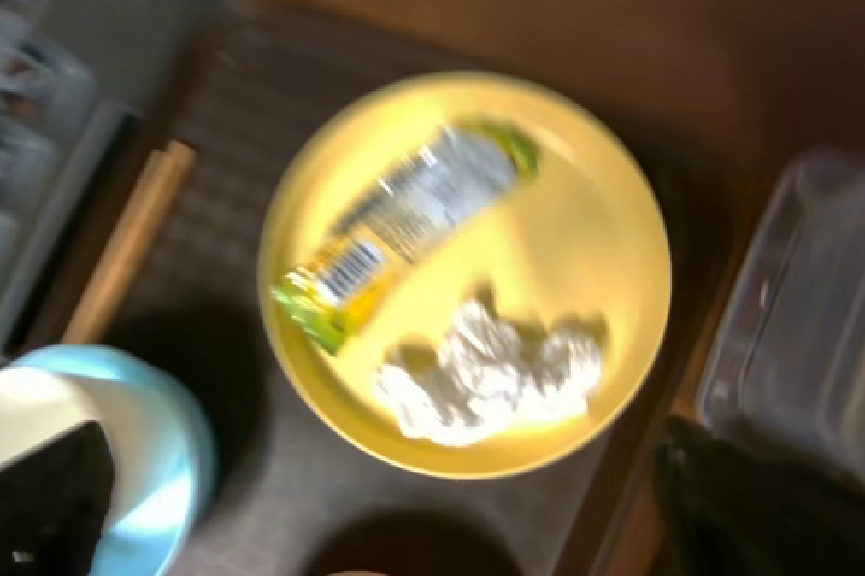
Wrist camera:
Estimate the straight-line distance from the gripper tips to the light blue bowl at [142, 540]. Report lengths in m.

0.201 m

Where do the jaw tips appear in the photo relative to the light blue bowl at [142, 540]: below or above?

above

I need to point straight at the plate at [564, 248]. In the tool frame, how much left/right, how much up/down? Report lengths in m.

right: 0.092 m, then down: 0.032 m

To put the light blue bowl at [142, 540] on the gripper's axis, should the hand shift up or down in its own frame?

down

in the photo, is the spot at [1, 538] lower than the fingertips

yes

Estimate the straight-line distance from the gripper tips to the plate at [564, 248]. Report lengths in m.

0.200 m

